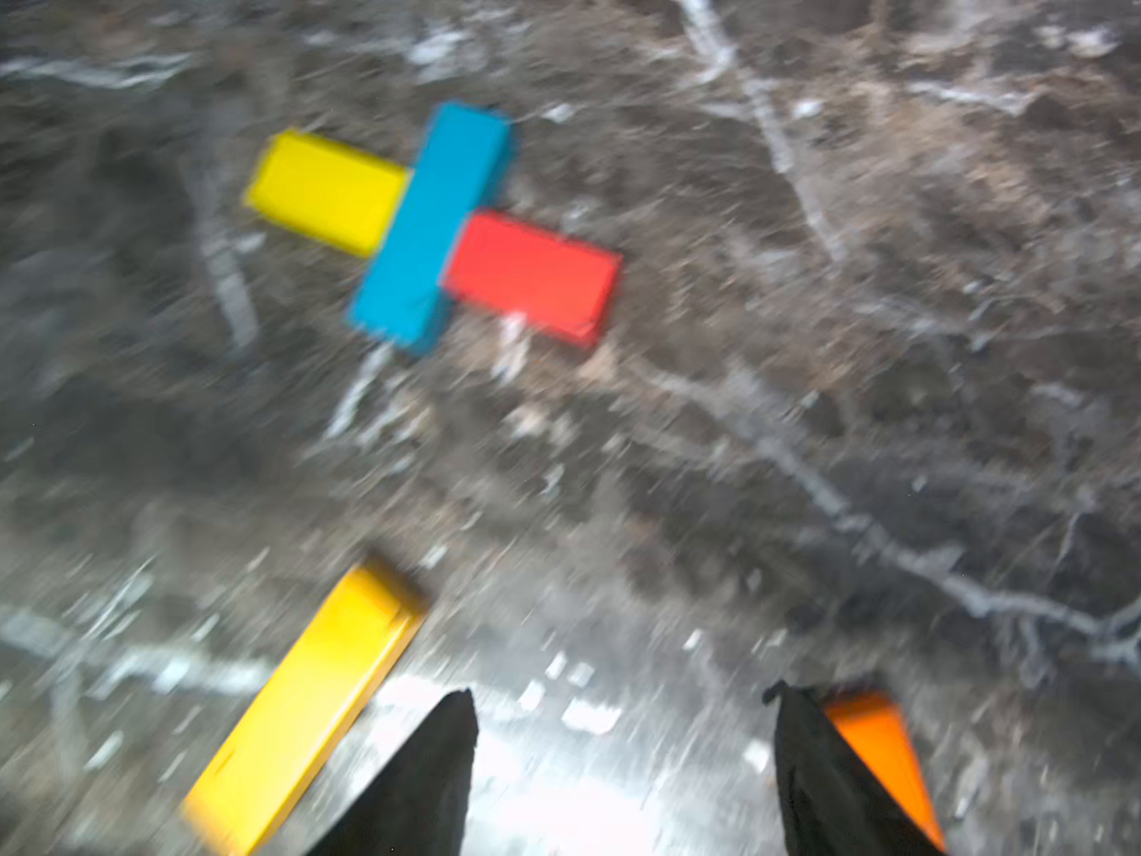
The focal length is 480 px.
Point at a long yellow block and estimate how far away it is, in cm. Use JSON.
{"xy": [250, 786], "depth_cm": 16.2}
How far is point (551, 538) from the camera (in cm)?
17.9
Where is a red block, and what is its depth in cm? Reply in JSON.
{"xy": [526, 272], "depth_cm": 17.8}
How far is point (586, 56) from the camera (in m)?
0.20
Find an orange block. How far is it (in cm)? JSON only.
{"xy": [868, 720], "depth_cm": 15.0}
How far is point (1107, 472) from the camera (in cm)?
16.6
